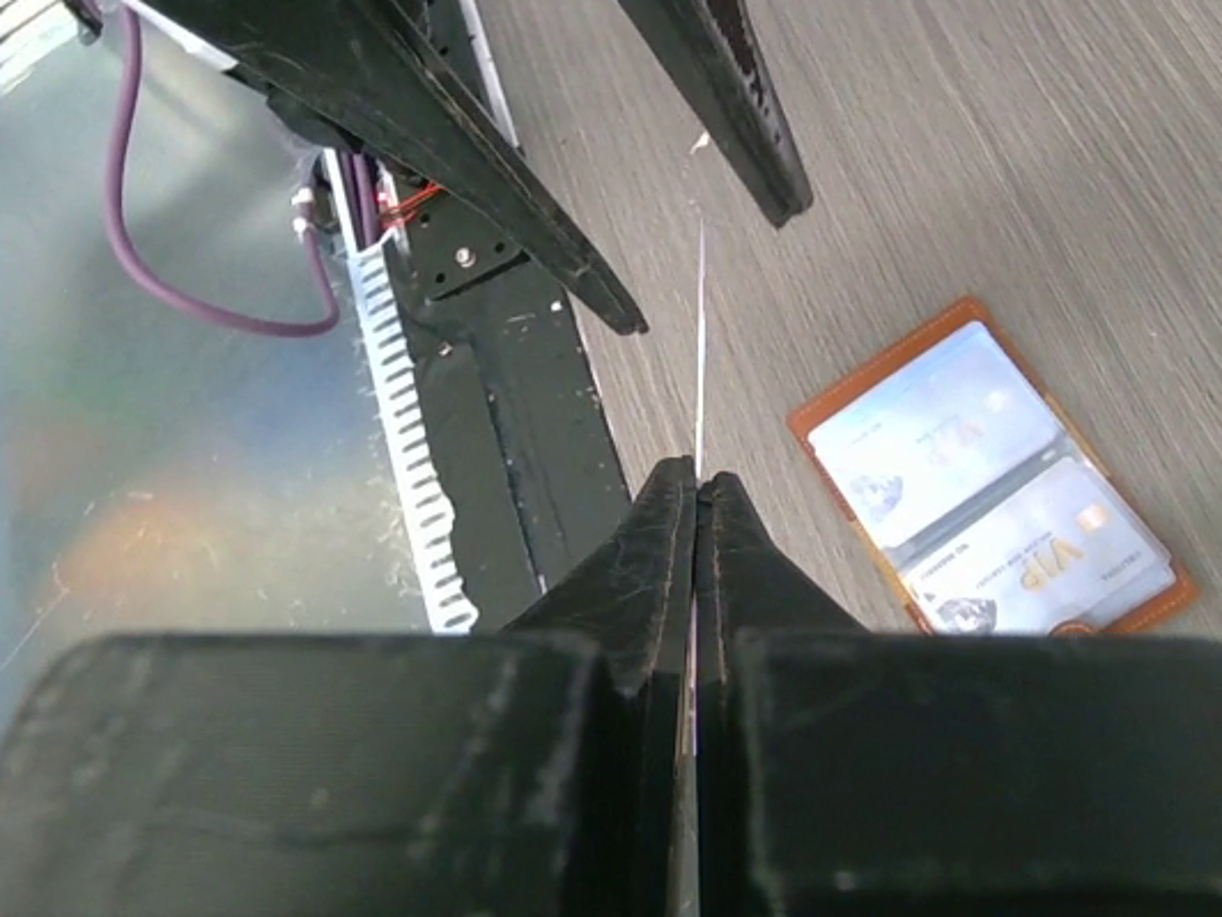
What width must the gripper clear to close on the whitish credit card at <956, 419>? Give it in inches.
~2.5 in.
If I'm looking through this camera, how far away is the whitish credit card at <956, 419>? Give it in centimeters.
~39.6 cm.
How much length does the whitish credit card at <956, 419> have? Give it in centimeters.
~9.3 cm.
